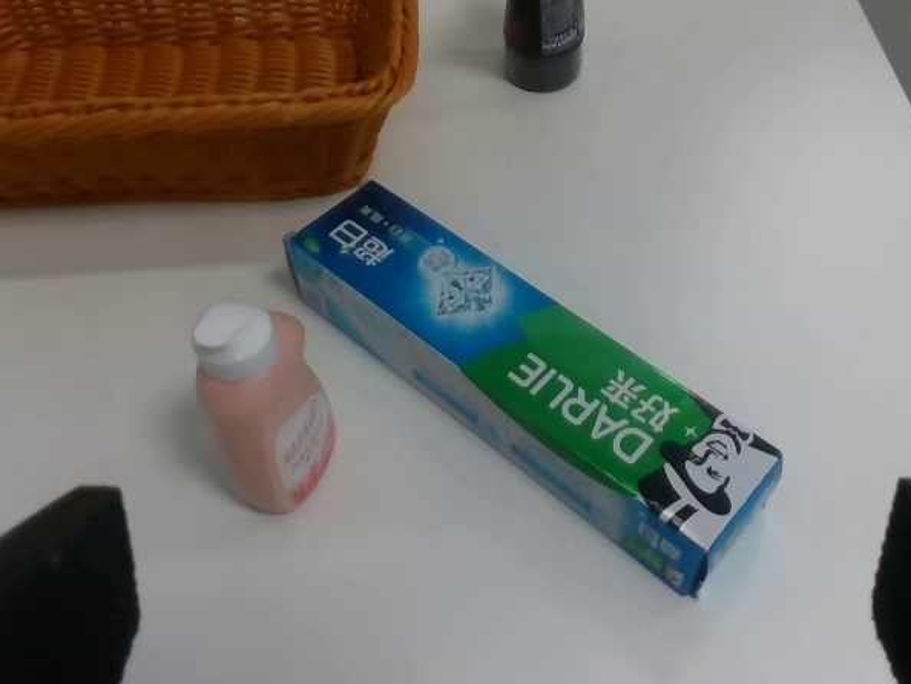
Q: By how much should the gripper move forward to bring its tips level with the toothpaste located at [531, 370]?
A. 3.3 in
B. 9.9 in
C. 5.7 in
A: B
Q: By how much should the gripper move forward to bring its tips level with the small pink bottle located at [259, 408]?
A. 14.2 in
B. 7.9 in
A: B
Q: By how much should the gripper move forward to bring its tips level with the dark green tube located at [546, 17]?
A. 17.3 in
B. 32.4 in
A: A
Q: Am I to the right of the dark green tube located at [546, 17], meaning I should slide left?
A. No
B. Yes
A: A
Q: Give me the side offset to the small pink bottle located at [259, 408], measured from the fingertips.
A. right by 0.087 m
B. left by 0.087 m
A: B
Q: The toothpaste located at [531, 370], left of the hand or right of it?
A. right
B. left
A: A
